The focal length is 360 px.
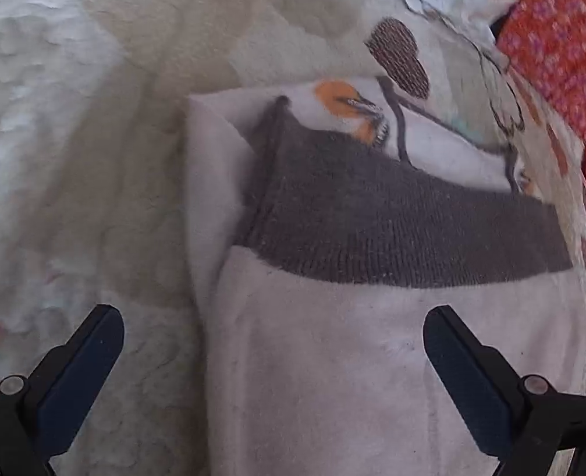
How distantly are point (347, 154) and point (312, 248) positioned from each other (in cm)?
5.8

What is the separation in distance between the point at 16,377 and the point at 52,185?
0.242ft

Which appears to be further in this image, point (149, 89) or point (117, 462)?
point (149, 89)

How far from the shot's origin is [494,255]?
0.764 feet

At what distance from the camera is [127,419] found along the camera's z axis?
107mm

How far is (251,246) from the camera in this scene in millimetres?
134

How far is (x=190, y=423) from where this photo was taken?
0.396ft

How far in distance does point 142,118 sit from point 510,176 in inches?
12.26

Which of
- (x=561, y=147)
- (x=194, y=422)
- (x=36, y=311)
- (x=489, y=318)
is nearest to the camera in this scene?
(x=36, y=311)

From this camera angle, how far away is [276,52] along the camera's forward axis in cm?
18.6

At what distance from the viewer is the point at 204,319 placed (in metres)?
0.13

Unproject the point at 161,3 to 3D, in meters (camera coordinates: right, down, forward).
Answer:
(-0.067, -0.120, 0.147)

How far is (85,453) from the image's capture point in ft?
0.31

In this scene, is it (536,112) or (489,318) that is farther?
(536,112)

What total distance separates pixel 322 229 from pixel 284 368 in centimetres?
6.2

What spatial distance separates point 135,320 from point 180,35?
5.36 inches

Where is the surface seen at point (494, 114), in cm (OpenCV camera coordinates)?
(22.1, -12.7, 32.7)

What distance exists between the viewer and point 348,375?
14.3 centimetres

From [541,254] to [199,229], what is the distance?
0.31 meters

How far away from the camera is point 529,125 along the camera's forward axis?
387 mm

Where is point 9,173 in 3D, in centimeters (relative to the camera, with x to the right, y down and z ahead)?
(-10.1, -2.1, 9.7)

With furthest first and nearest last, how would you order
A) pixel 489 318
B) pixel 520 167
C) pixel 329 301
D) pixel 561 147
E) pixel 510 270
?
1. pixel 561 147
2. pixel 520 167
3. pixel 510 270
4. pixel 489 318
5. pixel 329 301

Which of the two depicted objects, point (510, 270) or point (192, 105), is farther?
point (510, 270)
